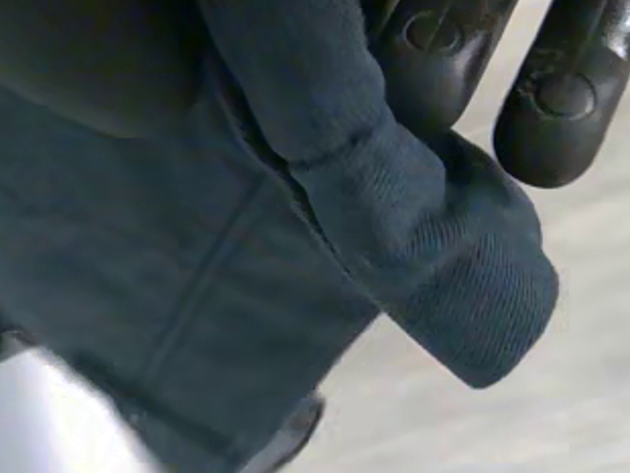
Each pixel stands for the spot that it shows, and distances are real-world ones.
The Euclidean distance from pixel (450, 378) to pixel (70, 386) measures 28.0 centimeters.
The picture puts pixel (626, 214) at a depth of 61.0 centimeters.
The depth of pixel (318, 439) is 63.0 centimeters.
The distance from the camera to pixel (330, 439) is 62.8 centimeters.
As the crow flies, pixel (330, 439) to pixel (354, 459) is 2.3 centimeters.
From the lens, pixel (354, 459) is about 62.2 centimeters away.
